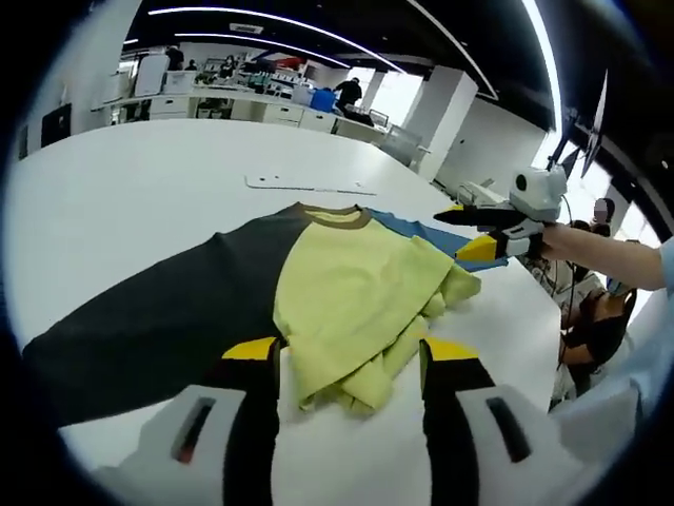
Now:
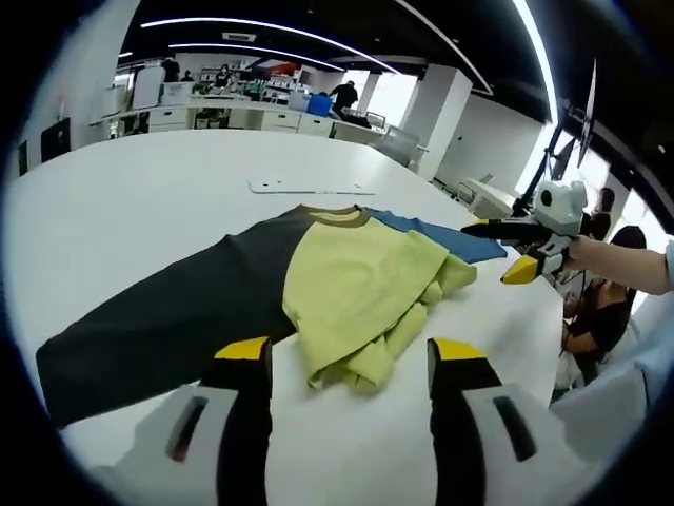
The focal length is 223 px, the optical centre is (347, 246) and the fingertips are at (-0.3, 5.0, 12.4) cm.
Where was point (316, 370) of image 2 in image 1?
[309, 394]
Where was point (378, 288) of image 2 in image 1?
[378, 299]
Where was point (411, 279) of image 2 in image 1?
[413, 290]
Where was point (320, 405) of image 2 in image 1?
[312, 428]
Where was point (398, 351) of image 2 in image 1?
[397, 370]
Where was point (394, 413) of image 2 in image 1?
[391, 434]
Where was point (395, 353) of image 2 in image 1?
[393, 372]
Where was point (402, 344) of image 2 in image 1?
[401, 361]
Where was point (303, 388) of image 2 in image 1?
[294, 410]
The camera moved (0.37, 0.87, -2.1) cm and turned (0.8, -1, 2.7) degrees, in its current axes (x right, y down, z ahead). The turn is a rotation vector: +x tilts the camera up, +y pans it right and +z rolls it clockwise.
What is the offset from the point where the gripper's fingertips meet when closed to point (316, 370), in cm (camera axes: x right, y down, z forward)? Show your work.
Match in image 1: (309, 394)
Lens distortion: too large to triangulate
Depth ≈ 14.2 cm
Right of the camera ≈ -2.3 cm
Down from the camera ≈ 8.9 cm
Offset = (right, down, depth) - fingertips = (-2.3, 8.9, 14.2) - (-0.3, 5.0, 12.4) = (-2.0, 3.9, 1.8) cm
Is that point where the fingertips would close? no
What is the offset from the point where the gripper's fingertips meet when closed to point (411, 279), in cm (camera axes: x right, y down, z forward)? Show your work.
Match in image 1: (413, 290)
Lens distortion: small
With the camera's turn undone = (413, 290) rotated by (-0.8, 1, -2.7) degrees = (420, 290)
Parallax in y = 290 - 279 = 11 px
Pixels from centre = 290 - 246 = 44 px
Depth = (focal length · move down - pixels from centre · move ahead) / parallax = (223 · 0.87 - 44 · (-2.1)) / 11 = (194.01 - (-92.4)) / 11 = 286.41 / 11 = 26.0 cm
Right of the camera ≈ 7.7 cm
Down from the camera ≈ 4.0 cm
Offset = (right, down, depth) - fingertips = (7.7, 4.0, 26.0) - (-0.3, 5.0, 12.4) = (8.0, -1.0, 13.6) cm
Is that point where the fingertips would close? no
